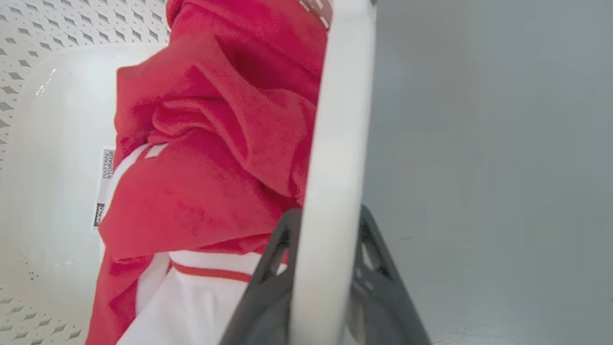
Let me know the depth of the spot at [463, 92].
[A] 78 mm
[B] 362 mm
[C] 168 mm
B
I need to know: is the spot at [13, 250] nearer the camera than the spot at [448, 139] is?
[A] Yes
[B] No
A
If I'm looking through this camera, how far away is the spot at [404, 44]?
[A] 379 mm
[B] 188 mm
A
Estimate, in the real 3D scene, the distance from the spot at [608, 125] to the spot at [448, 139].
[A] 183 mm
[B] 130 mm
B
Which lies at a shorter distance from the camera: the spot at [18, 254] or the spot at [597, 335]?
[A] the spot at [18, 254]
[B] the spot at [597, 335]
A
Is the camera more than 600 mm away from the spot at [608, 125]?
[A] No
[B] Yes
A
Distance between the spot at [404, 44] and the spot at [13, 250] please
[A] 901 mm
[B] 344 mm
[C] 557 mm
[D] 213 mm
B
